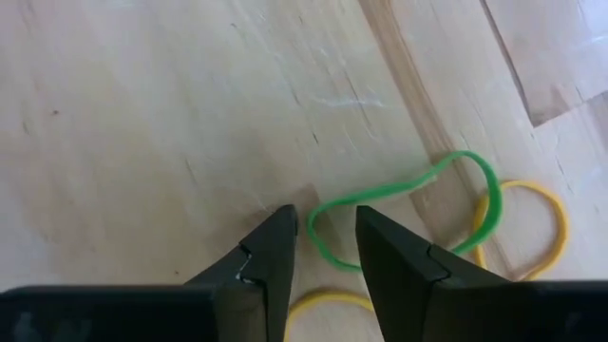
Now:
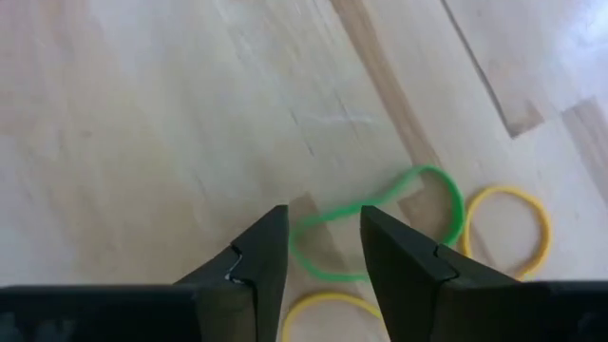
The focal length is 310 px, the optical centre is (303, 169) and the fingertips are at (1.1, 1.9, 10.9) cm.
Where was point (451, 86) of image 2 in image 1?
[472, 67]
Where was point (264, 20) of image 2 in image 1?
out of view
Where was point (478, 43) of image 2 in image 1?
[502, 15]
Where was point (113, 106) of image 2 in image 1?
[87, 80]
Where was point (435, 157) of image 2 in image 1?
[451, 145]
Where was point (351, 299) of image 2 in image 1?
[356, 299]
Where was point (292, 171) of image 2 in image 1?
[294, 159]
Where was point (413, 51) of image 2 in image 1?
[432, 24]
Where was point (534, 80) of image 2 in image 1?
[560, 63]
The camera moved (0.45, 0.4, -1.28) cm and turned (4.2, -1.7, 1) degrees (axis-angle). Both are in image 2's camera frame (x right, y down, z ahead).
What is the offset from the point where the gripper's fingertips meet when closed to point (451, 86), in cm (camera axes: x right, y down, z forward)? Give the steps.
Same point in image 1: (472, 67)
Lens distortion: small
Corrected for the turn = (472, 67) rotated by (-4.2, 1.7, -1) degrees = (479, 87)
Disparity in x = 479 - 451 = 28 px
Pixels from centre = 479 - 303 = 176 px
Depth = (focal length × move right - pixels from centre × move ahead) / disparity = (310 × 0.45 - 176 × (-1.28)) / 28 = (139.5 - (-225.28)) / 28 = 364.78 / 28 = 13.0 cm
Right of the camera = (x - centre x) × depth / focal length = (451 - 303) × 13.0 / 310 = 6.2 cm
Down from the camera = (y - centre y) × depth / focal length = (86 - 169) × 13.0 / 310 = -3.5 cm
Offset = (right, down, depth) - fingertips = (6.2, -3.5, 13.0) - (1.1, 1.9, 10.9) = (5.1, -5.4, 2.1) cm
Between the fingers? no
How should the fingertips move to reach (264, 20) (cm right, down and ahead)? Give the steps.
Same point in image 1: out of view, so can't triangulate
Depth ≈ 12.5 cm
Right of the camera = (x - centre x) × depth / focal length = (264 - 303) × 12.5 / 310 = -1.6 cm
Down from the camera = (y - centre y) × depth / focal length = (20 - 169) × 12.5 / 310 = -6.0 cm
Offset = (right, down, depth) - fingertips = (-1.6, -6.0, 12.5) - (1.1, 1.9, 10.9) = (-2.7, -7.9, 1.6) cm
Between the fingers? no
